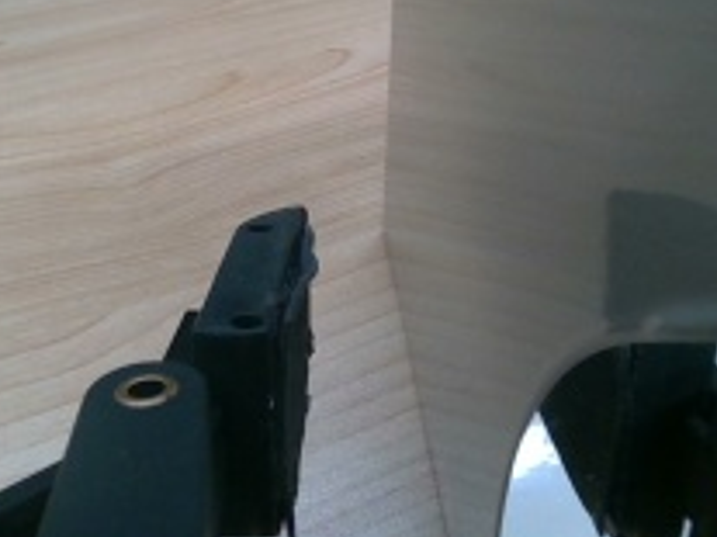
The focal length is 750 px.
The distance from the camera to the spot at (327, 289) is 19.0 cm.
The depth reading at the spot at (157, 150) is 22.9 cm.
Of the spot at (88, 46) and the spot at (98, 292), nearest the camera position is the spot at (98, 292).
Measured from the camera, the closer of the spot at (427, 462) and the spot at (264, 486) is the spot at (264, 486).
